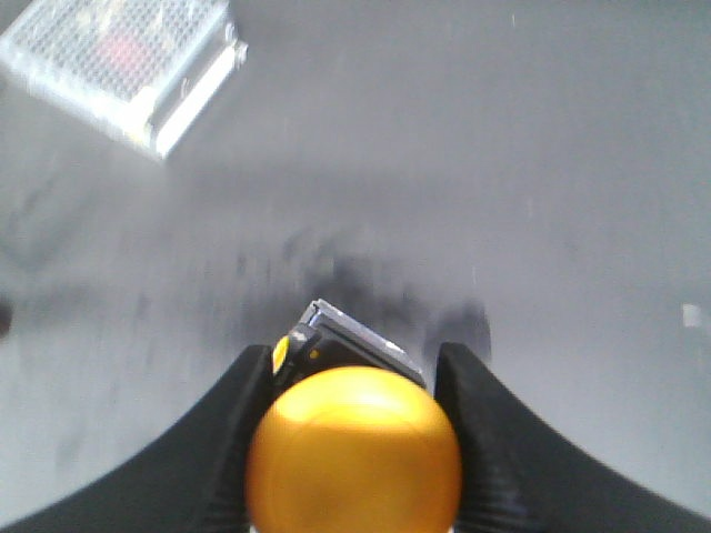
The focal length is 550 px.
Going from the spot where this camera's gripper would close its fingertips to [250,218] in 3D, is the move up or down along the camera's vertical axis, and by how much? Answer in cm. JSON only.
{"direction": "up", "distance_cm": 5.0}

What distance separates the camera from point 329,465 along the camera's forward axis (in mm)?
99

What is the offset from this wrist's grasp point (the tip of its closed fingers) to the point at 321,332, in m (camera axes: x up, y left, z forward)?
(0.007, 0.010, 0.032)

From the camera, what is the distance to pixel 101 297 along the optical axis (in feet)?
1.081

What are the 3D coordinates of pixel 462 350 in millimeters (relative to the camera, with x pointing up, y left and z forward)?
(-21, -22, 116)

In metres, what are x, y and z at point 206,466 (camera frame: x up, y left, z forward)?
(-0.029, 0.020, 0.074)

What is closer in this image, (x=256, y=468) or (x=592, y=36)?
(x=256, y=468)

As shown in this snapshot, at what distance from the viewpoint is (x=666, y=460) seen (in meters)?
0.304

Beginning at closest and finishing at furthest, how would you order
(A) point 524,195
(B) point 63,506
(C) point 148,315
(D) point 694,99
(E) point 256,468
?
(B) point 63,506
(E) point 256,468
(C) point 148,315
(A) point 524,195
(D) point 694,99

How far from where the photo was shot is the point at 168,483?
69 millimetres

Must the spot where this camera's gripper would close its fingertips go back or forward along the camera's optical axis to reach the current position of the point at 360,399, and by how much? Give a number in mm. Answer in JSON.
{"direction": "back", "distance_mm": 21}

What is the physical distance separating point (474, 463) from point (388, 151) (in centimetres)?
29.4

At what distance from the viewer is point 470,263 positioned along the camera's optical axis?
34.2 centimetres

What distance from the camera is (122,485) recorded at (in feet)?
0.226

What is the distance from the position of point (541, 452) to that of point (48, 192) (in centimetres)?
35.8

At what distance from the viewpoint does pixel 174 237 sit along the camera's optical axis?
1.127ft

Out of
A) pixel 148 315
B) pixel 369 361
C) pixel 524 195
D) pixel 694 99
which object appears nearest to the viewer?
pixel 369 361

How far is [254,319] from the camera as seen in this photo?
1.072ft

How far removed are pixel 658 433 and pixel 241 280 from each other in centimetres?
25.3

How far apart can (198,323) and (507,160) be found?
22.3 centimetres

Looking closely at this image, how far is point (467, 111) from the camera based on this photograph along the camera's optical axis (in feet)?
1.249

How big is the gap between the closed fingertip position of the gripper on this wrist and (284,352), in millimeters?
31

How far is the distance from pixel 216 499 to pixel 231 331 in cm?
25.8

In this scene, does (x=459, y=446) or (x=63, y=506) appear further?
(x=459, y=446)

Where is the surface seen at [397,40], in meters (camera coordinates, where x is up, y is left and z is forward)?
(0.152, -0.030, 0.401)

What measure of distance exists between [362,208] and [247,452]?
268 millimetres
